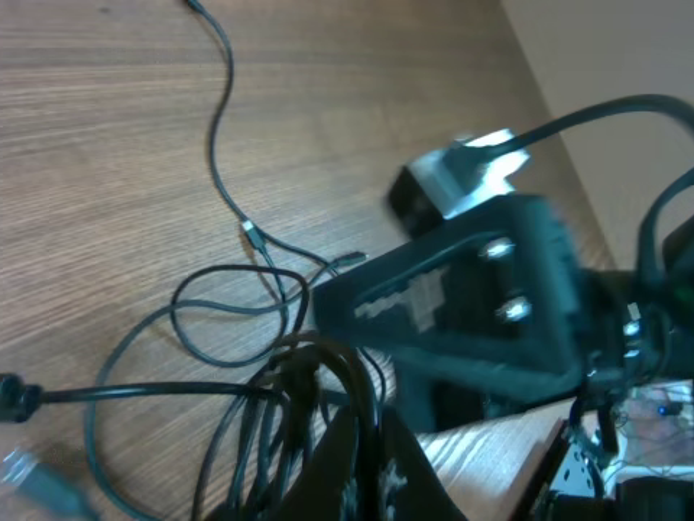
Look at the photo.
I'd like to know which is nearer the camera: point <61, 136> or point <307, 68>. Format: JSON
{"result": "point <61, 136>"}

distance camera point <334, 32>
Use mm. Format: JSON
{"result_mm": 492}

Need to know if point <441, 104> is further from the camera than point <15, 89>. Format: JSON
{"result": true}

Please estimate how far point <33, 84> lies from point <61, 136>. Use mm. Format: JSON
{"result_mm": 35}

